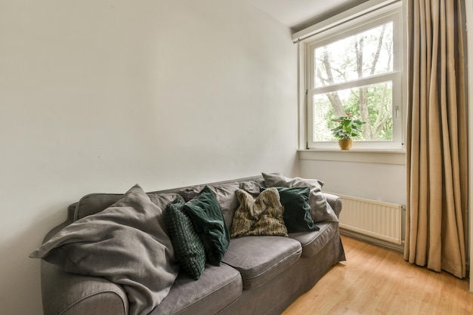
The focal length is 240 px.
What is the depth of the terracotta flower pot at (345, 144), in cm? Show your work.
Endpoints: (338, 143), (352, 143)
Real size ≈ 16.8 cm
Size in the image = 352 - 338 = 14 px
Depth = focal length * real size / size in the image = 240 * 16.8 / 14 = 288.0 cm
